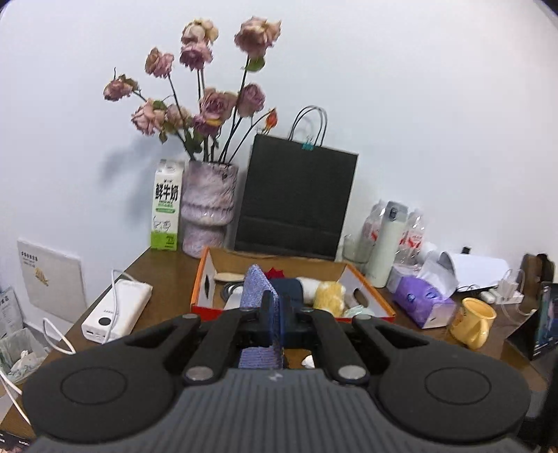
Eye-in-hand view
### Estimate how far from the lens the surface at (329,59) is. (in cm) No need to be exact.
60 cm

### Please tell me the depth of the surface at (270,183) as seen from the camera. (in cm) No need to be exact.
60 cm

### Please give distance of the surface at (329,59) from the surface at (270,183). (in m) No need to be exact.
0.41 m

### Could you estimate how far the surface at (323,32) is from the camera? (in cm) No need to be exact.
57 cm

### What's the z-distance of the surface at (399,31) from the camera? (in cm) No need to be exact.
57 cm

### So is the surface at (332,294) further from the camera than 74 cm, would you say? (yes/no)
no

